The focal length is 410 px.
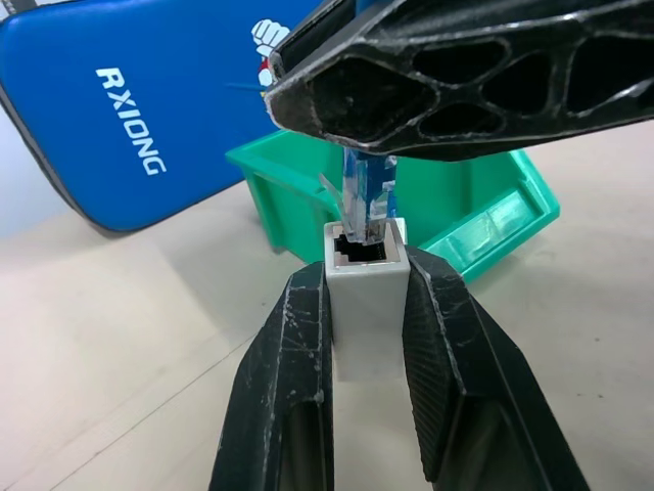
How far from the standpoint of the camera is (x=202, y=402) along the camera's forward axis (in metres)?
0.19

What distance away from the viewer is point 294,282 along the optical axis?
0.08 metres

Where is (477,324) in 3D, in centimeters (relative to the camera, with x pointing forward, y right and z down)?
(6.5, 2.4, 1.3)

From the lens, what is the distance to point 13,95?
0.941 feet

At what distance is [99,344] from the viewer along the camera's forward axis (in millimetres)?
246

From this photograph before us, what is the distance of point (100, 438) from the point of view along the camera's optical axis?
0.611 ft

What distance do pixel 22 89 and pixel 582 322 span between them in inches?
15.13

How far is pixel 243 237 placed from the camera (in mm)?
322

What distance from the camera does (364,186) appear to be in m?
0.07

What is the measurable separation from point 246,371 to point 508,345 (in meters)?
0.04

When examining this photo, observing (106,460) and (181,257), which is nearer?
(106,460)

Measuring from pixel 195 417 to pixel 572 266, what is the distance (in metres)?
0.21

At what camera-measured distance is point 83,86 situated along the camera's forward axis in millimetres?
308

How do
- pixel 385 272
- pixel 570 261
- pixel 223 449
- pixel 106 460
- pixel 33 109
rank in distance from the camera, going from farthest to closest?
1. pixel 33 109
2. pixel 570 261
3. pixel 106 460
4. pixel 385 272
5. pixel 223 449

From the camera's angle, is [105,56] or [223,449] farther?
[105,56]

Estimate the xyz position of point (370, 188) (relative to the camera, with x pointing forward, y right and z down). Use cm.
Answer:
(7.5, 0.8, -1.1)

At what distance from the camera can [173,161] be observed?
366mm

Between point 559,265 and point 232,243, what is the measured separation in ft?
0.74

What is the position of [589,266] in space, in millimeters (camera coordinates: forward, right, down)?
(212, 140, 11)

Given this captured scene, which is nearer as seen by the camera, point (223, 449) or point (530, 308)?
point (223, 449)

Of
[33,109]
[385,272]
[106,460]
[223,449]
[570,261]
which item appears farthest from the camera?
[33,109]

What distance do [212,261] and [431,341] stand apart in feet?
0.85

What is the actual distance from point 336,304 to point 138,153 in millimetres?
322
